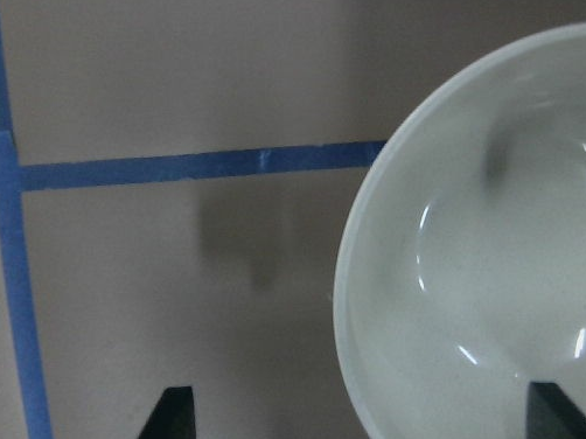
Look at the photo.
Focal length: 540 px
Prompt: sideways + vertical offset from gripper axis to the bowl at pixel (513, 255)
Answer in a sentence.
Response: To line the gripper up with the bowl at pixel (513, 255) in its own frame, it should move 6.4 cm right and 3.1 cm up.

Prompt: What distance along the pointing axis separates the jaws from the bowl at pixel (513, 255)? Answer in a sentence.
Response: The remaining forward travel before the fingers are even with the bowl at pixel (513, 255) is 5.4 cm.

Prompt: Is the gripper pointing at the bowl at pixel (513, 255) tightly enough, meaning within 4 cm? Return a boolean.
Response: false

